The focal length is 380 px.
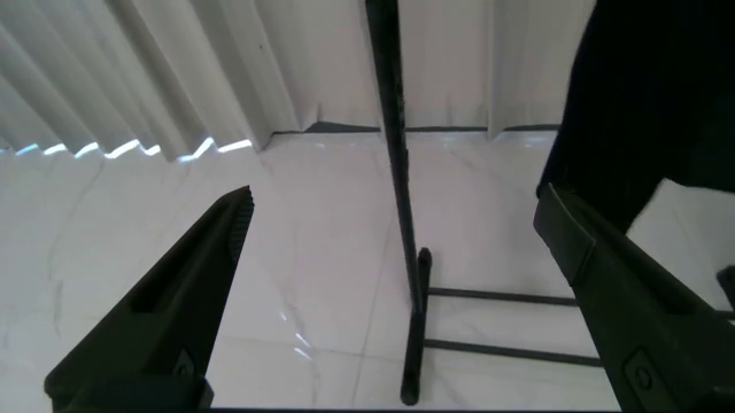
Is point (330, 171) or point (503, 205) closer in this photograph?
point (503, 205)

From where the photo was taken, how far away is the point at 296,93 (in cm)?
147.5

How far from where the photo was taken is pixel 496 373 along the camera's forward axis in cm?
81.7

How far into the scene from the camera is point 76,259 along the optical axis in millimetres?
1256

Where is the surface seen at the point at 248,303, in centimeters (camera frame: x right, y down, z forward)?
(-32.4, 26.5, 104.2)

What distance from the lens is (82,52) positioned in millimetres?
1367

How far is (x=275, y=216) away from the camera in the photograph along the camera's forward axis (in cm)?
127.2

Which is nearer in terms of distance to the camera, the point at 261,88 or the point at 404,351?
the point at 404,351

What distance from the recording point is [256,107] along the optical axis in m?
1.493

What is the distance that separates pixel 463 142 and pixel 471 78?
0.227 m

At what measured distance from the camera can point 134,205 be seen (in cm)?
141.2

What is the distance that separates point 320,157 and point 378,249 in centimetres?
51.5

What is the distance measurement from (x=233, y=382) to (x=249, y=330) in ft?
0.434

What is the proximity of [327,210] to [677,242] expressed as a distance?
3.229 ft

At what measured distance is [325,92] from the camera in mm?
1459

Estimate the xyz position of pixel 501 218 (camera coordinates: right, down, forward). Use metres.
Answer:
(0.408, 0.029, 1.113)

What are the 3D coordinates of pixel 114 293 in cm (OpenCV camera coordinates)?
(-76.1, 25.6, 112.8)

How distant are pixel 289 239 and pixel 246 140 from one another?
1.978ft

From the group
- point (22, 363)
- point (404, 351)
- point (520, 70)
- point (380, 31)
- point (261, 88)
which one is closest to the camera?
point (380, 31)

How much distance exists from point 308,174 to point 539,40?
0.890 m

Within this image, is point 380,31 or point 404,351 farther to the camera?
point 404,351

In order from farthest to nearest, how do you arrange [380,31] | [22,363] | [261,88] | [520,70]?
[261,88], [520,70], [22,363], [380,31]

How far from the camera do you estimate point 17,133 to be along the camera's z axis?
1742mm
